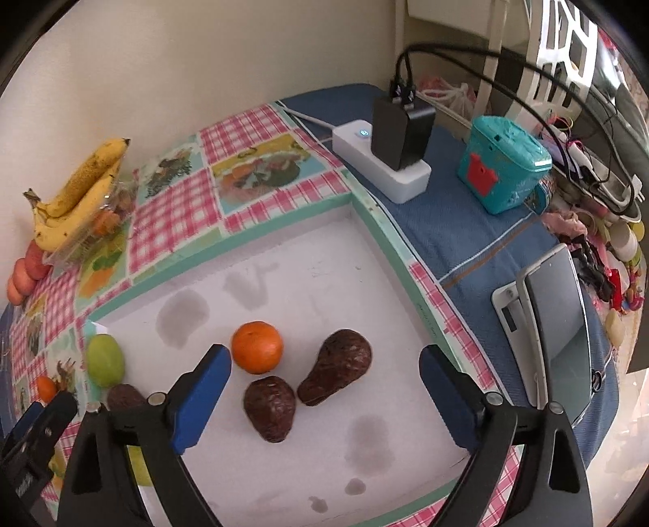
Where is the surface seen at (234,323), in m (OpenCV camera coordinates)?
(-0.070, 0.046, 0.179)

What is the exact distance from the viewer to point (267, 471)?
0.125 meters

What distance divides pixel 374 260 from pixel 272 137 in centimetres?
22.9

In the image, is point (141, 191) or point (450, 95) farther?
point (450, 95)

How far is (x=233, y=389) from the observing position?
155 millimetres

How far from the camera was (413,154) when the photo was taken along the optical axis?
20.2cm

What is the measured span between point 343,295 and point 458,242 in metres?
0.118

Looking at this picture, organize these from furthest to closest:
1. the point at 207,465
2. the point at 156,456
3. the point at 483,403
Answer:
the point at 207,465 → the point at 483,403 → the point at 156,456

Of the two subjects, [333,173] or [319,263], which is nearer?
[319,263]

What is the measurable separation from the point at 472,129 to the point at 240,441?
13.36 inches

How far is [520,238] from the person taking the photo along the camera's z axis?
0.665 ft

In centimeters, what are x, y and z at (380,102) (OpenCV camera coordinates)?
(4.6, -13.4, 17.2)

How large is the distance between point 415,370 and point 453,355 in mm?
32

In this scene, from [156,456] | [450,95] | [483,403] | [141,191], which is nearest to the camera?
[156,456]

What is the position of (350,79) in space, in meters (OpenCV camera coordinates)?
(0.050, -0.357, 0.383)

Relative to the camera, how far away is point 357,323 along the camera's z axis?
174mm

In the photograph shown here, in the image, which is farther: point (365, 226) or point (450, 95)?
point (450, 95)

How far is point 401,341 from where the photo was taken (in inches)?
6.49

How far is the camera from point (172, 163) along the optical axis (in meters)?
0.306

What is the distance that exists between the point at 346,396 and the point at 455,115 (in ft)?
1.374

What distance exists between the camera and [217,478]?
0.395 ft

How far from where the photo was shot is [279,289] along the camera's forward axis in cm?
19.0

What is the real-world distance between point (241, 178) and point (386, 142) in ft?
0.517
